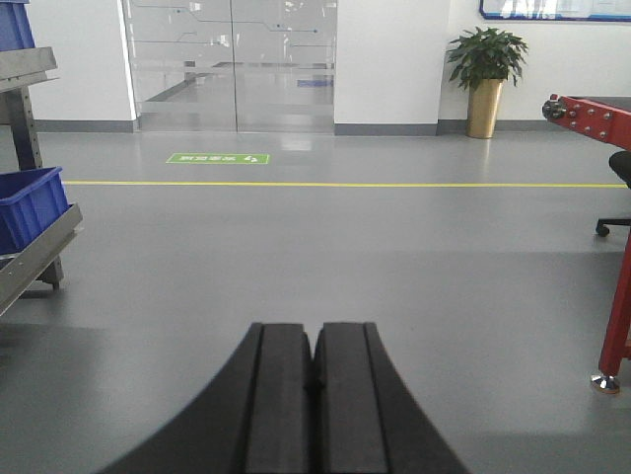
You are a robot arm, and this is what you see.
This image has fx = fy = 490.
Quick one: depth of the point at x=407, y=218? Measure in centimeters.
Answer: around 257.9 centimeters
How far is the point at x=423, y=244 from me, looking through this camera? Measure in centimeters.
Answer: around 229.4 centimeters
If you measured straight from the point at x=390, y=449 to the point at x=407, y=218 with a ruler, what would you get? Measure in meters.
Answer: around 2.552 meters
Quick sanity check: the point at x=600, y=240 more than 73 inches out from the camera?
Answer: yes
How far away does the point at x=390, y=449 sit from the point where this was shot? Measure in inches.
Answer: around 3.2 inches
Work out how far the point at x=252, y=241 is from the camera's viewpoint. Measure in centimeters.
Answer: around 231.4 centimeters
